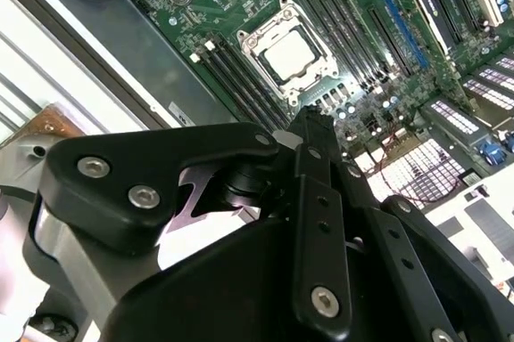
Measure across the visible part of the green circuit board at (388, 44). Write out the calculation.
Physical size ≈ 36.0 cm
Opposite edges: (172, 44), (513, 44)
Apparent size = 513 - 172 = 341 px
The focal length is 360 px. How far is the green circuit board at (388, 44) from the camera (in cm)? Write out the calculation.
Distance from the camera = focal length * physical size / apparent size = 360 * 36.0 / 341 = 38.0 cm
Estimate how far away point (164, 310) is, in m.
0.058
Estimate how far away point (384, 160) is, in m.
0.414
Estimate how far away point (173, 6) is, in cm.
35.1
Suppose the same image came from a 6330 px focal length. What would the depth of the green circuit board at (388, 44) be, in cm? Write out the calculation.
Distance from the camera = focal length * physical size / apparent size = 6330 * 36.0 / 341 = 668.3 cm
